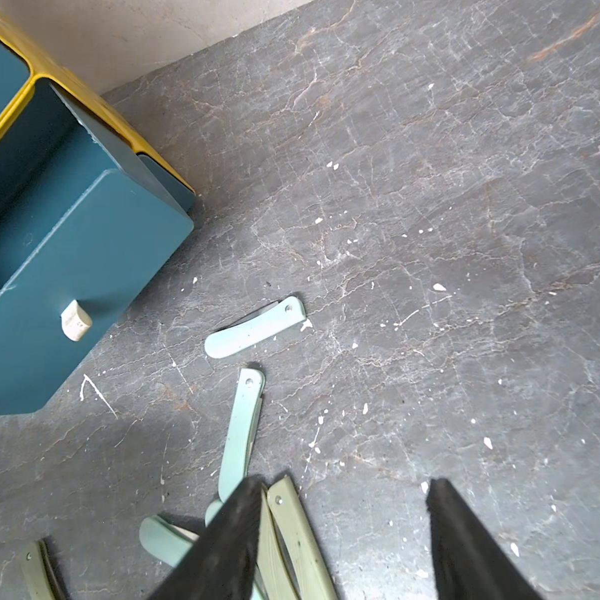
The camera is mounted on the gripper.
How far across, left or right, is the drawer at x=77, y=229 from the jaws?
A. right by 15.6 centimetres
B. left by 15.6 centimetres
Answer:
B. left by 15.6 centimetres
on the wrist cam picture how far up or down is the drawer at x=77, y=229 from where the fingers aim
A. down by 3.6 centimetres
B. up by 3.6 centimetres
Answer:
B. up by 3.6 centimetres
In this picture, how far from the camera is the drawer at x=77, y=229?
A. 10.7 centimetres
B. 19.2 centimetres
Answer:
B. 19.2 centimetres
